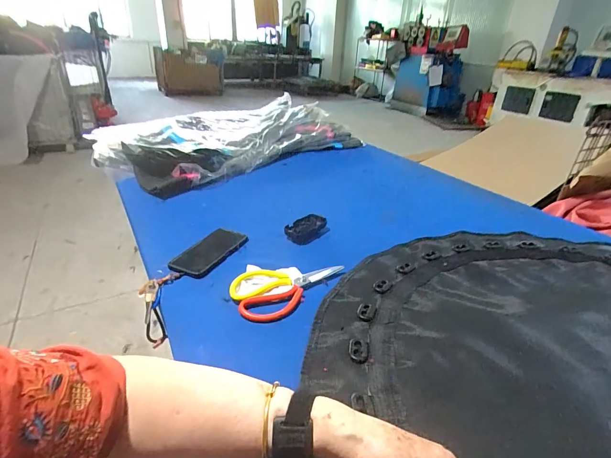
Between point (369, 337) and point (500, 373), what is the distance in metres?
0.174

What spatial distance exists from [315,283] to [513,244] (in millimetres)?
492

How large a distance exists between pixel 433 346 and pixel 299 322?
200 mm

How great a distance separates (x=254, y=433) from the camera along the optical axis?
0.298 m

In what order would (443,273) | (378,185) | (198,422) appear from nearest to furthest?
(198,422) → (443,273) → (378,185)

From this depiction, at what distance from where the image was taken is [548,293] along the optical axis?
61.6cm

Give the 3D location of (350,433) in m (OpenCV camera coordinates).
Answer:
(0.037, 0.171, 0.289)

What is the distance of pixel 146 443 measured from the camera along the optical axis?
0.300 meters

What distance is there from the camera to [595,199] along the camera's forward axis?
4.645ft

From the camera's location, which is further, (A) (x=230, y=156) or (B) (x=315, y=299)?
(A) (x=230, y=156)

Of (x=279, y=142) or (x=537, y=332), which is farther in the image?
(x=279, y=142)

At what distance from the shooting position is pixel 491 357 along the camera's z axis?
0.479 meters

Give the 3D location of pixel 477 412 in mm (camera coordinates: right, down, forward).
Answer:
(203, 217, 407)

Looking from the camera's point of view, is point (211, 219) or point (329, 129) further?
point (329, 129)

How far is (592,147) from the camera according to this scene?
1.337 m

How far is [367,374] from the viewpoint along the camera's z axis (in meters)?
0.452

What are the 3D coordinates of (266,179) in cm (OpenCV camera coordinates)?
(-14.2, -18.0, 124.6)

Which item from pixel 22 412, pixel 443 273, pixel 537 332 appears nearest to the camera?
pixel 22 412

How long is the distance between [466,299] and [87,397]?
0.550m

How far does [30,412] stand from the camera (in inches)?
9.37

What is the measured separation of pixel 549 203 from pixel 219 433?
1538 millimetres

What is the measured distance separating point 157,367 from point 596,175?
64.21 inches

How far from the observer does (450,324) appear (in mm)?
535
